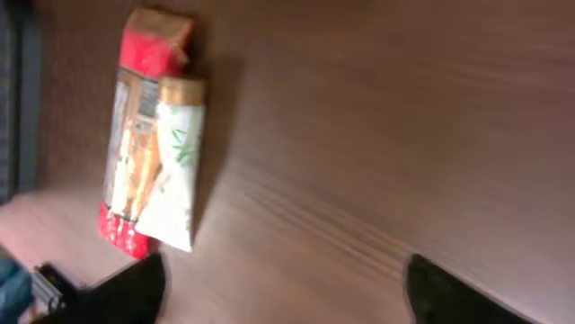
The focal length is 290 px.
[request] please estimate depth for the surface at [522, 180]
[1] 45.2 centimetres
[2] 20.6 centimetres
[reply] 2
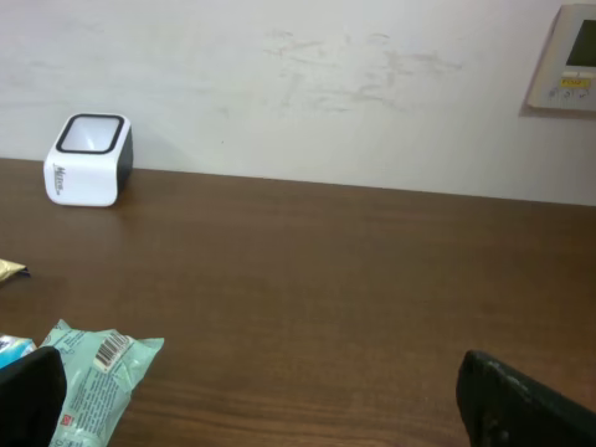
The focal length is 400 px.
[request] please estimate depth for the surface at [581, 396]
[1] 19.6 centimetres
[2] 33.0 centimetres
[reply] 2
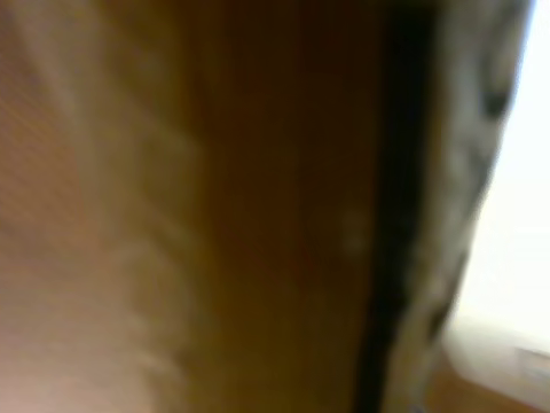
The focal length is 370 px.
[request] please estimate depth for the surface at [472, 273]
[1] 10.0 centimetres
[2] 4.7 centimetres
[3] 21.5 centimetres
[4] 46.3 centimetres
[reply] 4
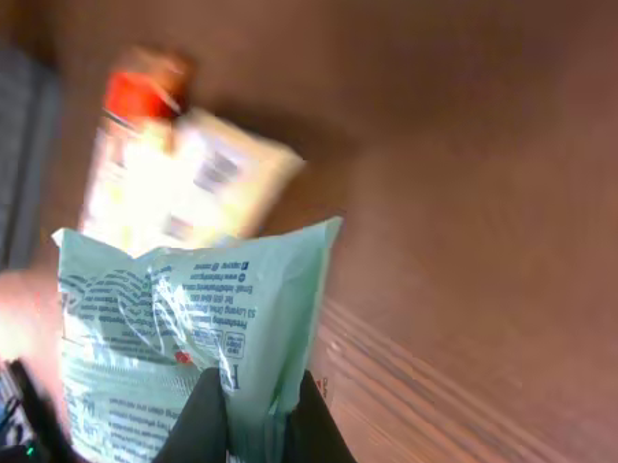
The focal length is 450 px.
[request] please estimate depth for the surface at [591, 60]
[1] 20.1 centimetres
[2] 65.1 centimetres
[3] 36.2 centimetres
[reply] 1
